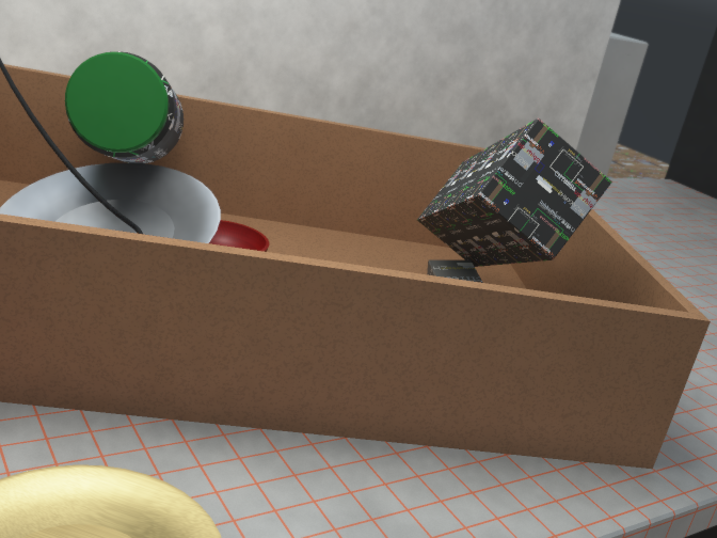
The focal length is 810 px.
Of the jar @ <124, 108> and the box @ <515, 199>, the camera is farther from the jar.
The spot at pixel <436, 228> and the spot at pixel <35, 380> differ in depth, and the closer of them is the spot at pixel <35, 380>.
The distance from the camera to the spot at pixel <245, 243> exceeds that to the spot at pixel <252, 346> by 27.4 centimetres.
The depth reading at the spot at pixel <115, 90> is 67.8 centimetres.
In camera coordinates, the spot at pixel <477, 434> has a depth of 55.1 centimetres.
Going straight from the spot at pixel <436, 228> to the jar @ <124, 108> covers 28.6 centimetres.
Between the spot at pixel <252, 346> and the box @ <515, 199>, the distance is 20.5 centimetres.
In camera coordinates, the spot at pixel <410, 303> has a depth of 50.7 centimetres.
